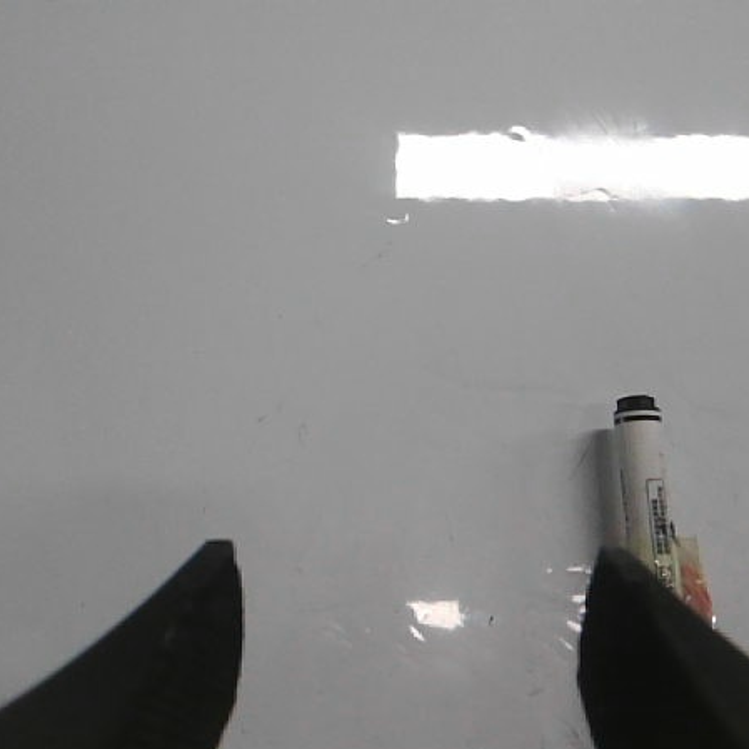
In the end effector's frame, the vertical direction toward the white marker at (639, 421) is down.
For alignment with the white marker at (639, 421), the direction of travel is right.
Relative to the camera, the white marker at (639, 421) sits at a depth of 0.282 m.
